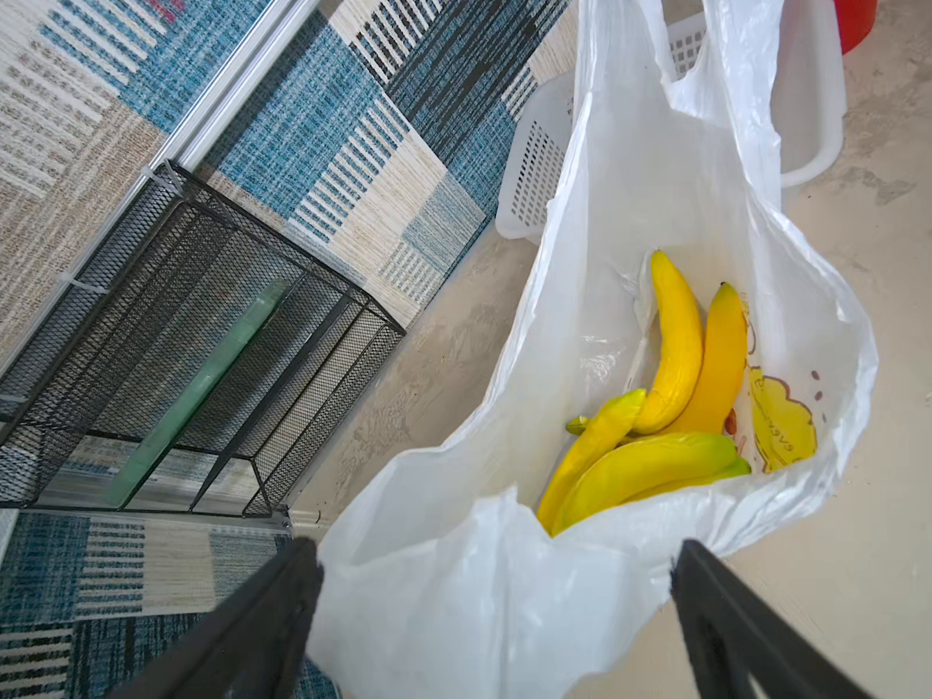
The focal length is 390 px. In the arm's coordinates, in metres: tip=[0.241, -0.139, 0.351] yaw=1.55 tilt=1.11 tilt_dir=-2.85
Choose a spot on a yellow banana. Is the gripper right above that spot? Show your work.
Yellow banana: pixel (617, 416)
Going straight down, the gripper lands at: (710, 584)
Gap right in the image ≈ -0.024 m
Gap up in the image ≈ 0.111 m
Image right, in the arm's axes = (cos(yaw), sin(yaw)) = (cos(1.55), sin(1.55)) = (0.021, 1.000)
Image up, in the arm's axes = (-sin(yaw), cos(yaw)) = (-1.000, 0.021)
Move = gap right × image right + gap up × image up = -0.024 × (0.021, 1.000) + 0.111 × (-1.000, 0.021) = (-0.112, -0.022) m
Target = tip + move = (0.241, -0.139) + (-0.112, -0.022) = (0.129, -0.161) m
Length of the move = √((-0.112)² + (-0.022)²) = 0.114 m
Lined up (within 0.02 m)? 0.114 ≥ 0.02, so no
